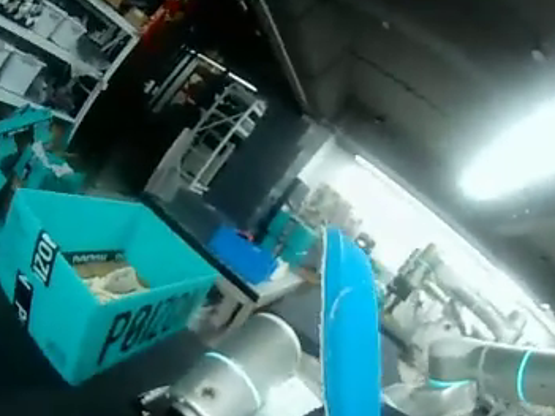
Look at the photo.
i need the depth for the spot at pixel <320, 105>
5.75 m
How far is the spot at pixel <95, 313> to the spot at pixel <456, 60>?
3.33 m
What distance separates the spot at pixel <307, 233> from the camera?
2.03 m
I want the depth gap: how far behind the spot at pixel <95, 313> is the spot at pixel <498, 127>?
2.58 m
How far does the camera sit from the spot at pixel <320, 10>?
3.60 m
